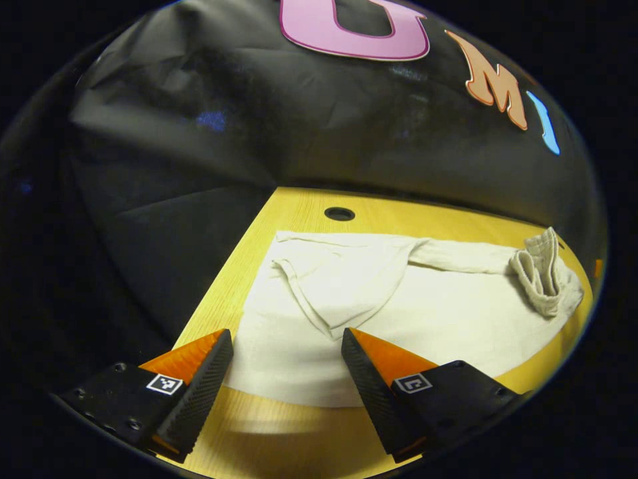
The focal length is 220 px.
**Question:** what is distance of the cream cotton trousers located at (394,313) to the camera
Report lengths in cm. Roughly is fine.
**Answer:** 18 centimetres

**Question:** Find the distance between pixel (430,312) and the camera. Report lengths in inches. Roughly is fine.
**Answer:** 7 inches

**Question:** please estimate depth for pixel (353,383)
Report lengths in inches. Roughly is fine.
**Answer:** 5 inches

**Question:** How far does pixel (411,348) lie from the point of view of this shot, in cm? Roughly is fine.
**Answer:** 14 centimetres

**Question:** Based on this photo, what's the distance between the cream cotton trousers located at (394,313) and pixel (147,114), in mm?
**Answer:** 557 millimetres

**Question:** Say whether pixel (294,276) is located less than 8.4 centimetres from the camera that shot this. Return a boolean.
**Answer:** false

